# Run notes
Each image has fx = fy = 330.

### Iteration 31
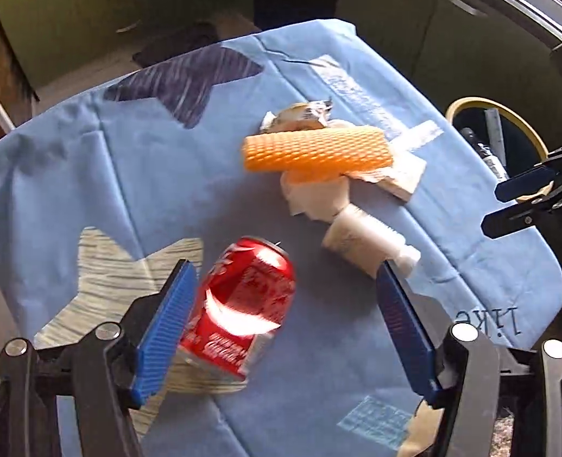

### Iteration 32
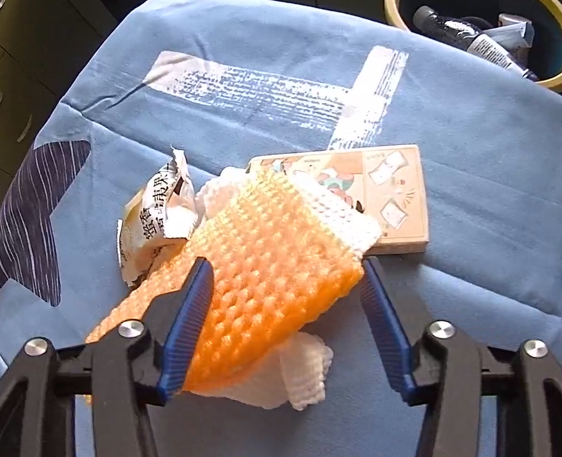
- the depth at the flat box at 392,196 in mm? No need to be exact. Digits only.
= 165
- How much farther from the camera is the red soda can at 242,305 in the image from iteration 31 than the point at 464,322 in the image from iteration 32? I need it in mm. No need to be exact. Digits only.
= 95
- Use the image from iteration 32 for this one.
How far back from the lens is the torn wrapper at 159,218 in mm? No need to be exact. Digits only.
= 157
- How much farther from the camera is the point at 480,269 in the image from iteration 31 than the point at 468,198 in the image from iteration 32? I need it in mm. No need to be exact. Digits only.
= 146
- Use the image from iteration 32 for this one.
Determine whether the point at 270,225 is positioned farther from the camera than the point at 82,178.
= no
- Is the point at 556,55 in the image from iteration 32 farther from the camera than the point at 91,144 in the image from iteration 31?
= no
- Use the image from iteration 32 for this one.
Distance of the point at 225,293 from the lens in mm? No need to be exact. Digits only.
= 120
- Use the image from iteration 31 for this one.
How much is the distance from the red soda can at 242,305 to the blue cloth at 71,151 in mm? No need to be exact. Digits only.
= 305
